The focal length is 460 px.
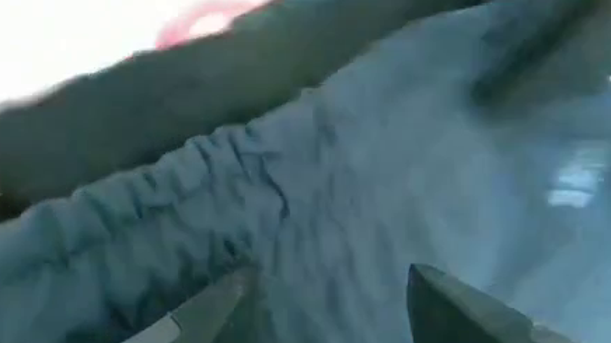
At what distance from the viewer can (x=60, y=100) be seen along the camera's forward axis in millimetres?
101

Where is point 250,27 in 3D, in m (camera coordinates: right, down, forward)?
(-0.015, -0.039, 0.125)

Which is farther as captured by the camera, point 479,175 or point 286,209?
point 479,175

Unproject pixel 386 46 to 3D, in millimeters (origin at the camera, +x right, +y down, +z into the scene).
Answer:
(24, -38, 142)

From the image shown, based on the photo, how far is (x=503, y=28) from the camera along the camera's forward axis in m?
0.15

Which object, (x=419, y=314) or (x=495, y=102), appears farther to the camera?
(x=495, y=102)

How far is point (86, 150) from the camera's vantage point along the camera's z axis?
10.0 centimetres

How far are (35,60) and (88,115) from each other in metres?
0.04

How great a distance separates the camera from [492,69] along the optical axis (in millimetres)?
156

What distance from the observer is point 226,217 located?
4.20 inches

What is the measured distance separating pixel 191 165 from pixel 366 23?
0.240 ft

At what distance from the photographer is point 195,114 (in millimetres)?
112

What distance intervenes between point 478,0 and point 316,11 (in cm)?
6.4

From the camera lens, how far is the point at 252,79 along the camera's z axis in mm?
121

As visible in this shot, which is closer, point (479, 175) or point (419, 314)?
point (419, 314)

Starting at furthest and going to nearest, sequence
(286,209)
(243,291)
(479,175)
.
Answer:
1. (479,175)
2. (286,209)
3. (243,291)

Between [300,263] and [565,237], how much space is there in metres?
0.10

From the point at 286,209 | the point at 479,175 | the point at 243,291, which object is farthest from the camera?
the point at 479,175

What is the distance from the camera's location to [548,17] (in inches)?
5.99

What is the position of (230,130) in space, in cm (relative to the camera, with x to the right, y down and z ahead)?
(-1.9, -1.0, 11.2)

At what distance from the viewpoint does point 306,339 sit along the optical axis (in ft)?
0.36
